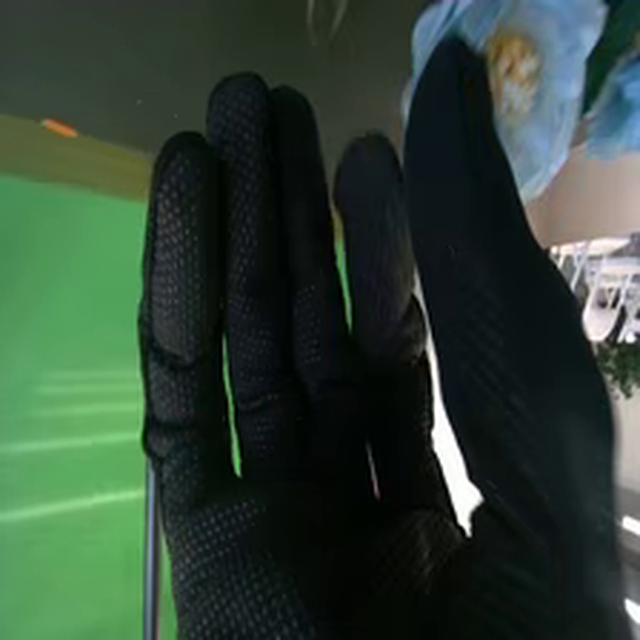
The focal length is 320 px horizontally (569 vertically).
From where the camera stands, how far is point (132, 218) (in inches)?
43.14

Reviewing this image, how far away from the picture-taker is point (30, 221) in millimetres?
965

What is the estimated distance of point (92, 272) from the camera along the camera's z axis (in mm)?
1051

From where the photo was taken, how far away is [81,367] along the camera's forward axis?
1043 millimetres

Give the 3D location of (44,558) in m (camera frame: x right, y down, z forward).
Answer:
(-0.868, 0.422, 0.998)

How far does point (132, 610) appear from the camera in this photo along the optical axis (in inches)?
44.94

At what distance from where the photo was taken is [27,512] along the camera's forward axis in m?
0.97

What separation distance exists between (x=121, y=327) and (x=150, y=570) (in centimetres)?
88.8

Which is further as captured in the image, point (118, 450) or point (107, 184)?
point (118, 450)

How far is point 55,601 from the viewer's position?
101.5 cm

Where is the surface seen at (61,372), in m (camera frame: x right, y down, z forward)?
(-0.831, 0.099, 1.015)

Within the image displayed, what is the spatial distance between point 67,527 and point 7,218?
0.56 meters

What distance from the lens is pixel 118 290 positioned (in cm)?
109.0

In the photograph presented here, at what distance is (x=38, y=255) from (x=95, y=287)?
0.15 meters

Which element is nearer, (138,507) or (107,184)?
(107,184)

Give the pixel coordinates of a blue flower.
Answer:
(518, 64)

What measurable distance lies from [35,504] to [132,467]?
0.26 metres
